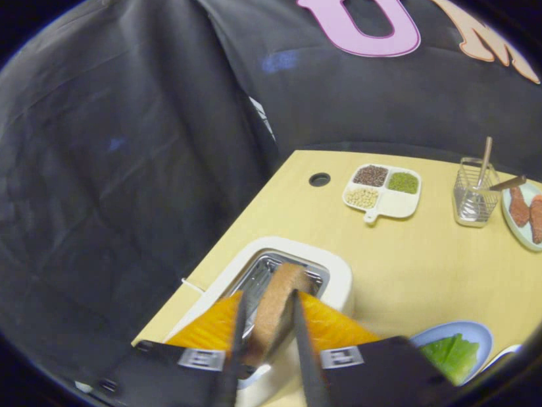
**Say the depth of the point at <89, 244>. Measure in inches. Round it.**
Its depth is about 17 in.

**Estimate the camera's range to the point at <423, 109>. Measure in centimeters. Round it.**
Roughly 42 cm from the viewpoint.

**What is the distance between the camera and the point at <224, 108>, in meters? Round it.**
0.62 m or so.

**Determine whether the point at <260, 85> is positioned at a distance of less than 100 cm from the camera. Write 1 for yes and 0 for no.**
1

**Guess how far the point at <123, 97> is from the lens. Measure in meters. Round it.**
Depth: 0.41 m.

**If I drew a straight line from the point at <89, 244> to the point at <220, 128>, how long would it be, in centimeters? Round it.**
They're about 57 cm apart.

